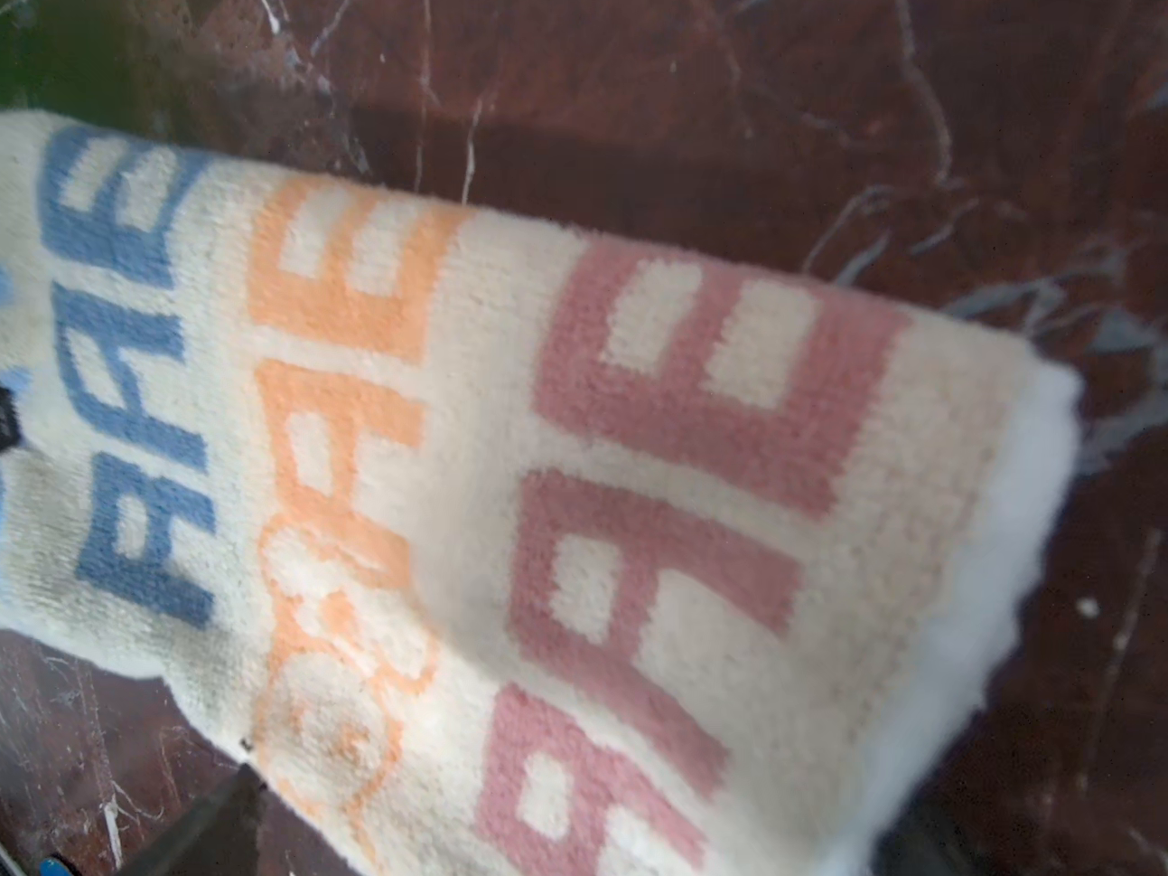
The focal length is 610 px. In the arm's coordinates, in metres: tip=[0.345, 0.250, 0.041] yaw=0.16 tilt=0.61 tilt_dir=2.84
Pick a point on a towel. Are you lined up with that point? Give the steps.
Towel: at (555, 532)
Spot straight below the gripper: (579, 765)
Offset right in the image ≈ -0.003 m
Offset up in the image ≈ 0.039 m
Image right, in the arm's axes = (cos(yaw), sin(yaw)) = (cos(0.16), sin(0.16)) = (0.987, 0.159)
Image up, in the arm's axes = (-sin(yaw), cos(yaw)) = (-0.159, 0.987)
Move = offset right × image right + offset up × image up = -0.003 × (0.987, 0.159) + 0.039 × (-0.159, 0.987) = (-0.009, 0.038) m
New position = tip + move = (0.345, 0.250) + (-0.009, 0.038) = (0.336, 0.288) m
Length of the move = √((-0.009)² + 0.038²) = 0.039 m
Lined up (within 0.02 m)? 0.039 ≥ 0.02, so no
